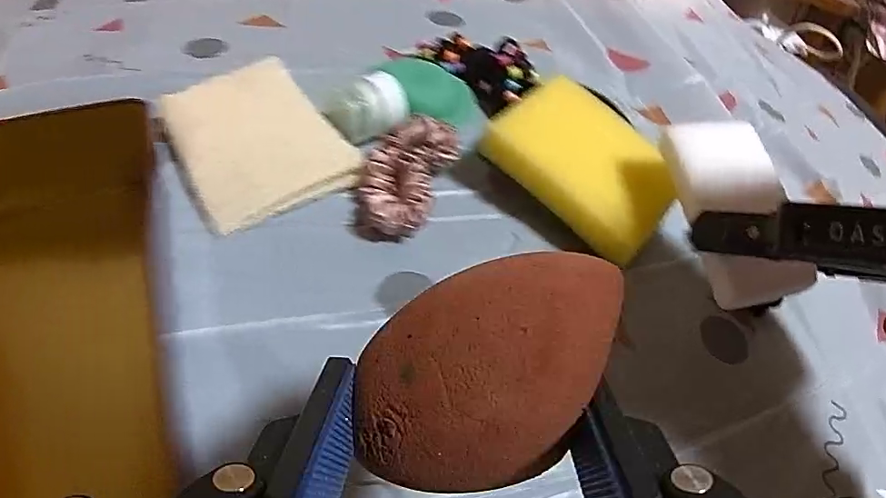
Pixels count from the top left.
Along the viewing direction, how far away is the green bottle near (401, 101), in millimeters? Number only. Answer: 308
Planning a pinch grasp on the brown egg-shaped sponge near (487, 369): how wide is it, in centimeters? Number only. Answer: 4.9
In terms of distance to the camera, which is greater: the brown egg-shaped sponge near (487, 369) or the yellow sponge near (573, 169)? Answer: yellow sponge
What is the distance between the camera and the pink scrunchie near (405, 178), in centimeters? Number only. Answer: 28.5
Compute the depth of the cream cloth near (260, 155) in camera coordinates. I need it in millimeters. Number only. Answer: 271
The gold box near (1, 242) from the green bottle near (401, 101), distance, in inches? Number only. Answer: 9.1
